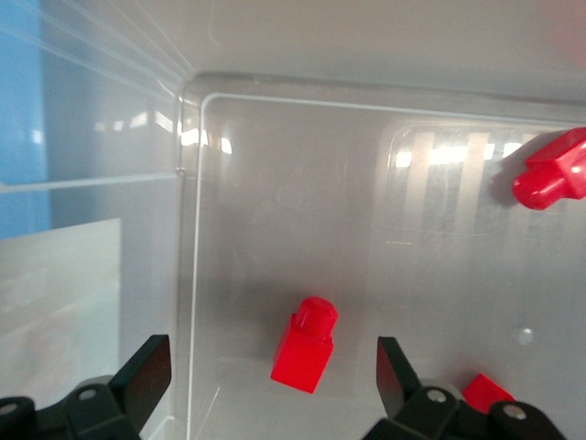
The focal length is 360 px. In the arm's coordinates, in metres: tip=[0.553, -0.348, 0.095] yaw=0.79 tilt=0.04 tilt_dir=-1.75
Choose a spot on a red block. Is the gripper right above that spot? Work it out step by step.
Red block: pixel (306, 346)
Going straight down, the gripper lands at: (286, 293)
Error right in the picture ≈ 0.014 m
Error up in the picture ≈ -0.023 m
Picture right, in the arm's axes = (cos(yaw), sin(yaw)) = (cos(0.79), sin(0.79)) = (0.704, 0.710)
Picture up, in the arm's axes = (-sin(yaw), cos(yaw)) = (-0.710, 0.704)
Move = error right × picture right + error up × picture up = 0.014 × (0.704, 0.710) + (-0.023) × (-0.710, 0.704) = (0.026, -0.006) m
Goal = tip + move = (0.553, -0.348) + (0.026, -0.006) = (0.579, -0.354) m
Length of the move = √(0.026² + (-0.006)²) = 0.027 m
Lined up (within 0.02 m)? 0.027 ≥ 0.02, so no
